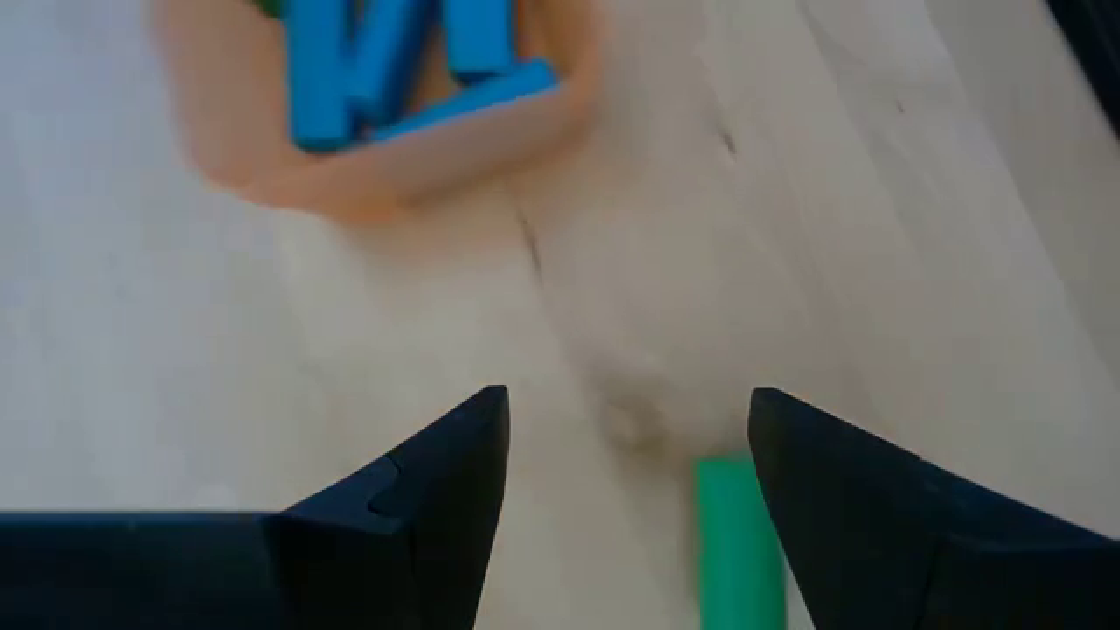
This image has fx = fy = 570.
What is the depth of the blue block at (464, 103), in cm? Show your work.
True span ≈ 7.4 cm
Opposite edges: (373, 138), (551, 71)
Span in the image = √((551 − 373)² + (138 − 71)²) = 190 px
Distance = focal length × true span ÷ span in the image = 570 × 7.4 ÷ 190 = 22.2 cm
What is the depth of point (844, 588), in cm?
7.5
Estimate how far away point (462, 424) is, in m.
0.087
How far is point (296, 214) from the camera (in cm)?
23.0
